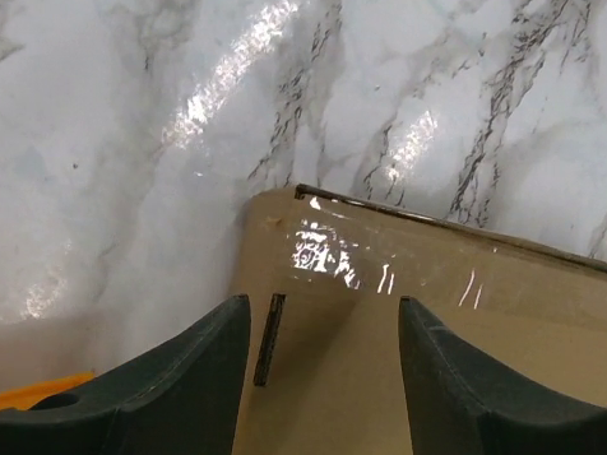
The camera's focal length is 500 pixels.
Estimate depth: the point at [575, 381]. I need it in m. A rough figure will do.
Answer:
around 0.20 meters
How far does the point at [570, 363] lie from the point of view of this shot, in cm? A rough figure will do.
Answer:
around 20 centimeters
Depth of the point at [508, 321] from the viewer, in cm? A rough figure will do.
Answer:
around 19 centimeters
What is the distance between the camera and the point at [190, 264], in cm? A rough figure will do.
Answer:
around 20 centimeters
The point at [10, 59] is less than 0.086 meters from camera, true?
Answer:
no
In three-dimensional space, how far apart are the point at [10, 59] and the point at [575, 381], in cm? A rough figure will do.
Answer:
around 25 centimeters
